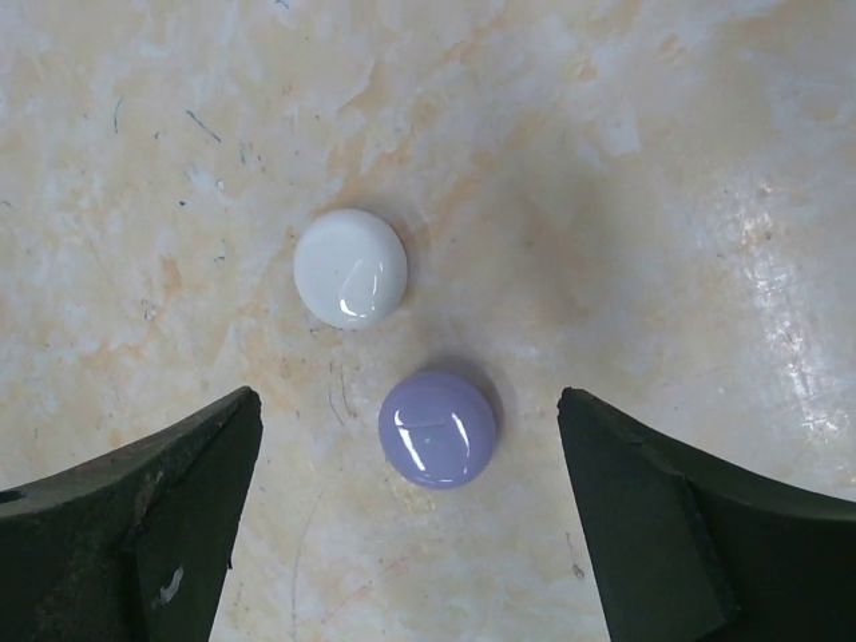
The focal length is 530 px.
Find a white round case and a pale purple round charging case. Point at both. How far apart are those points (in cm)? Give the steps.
White round case: at (349, 268), depth: about 20.7 cm
Pale purple round charging case: at (438, 430), depth: about 20.7 cm
Offset across the image: about 7.3 cm
Depth offset = 20.7 - 20.7 = 0.0 cm
Straight-line distance = sqrt(offset across the image^2 + depth offset^2) = sqrt(7.3^2 + 0.0^2) = 7.3 cm
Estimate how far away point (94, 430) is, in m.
0.310
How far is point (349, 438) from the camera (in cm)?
24.6
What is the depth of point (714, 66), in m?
0.170
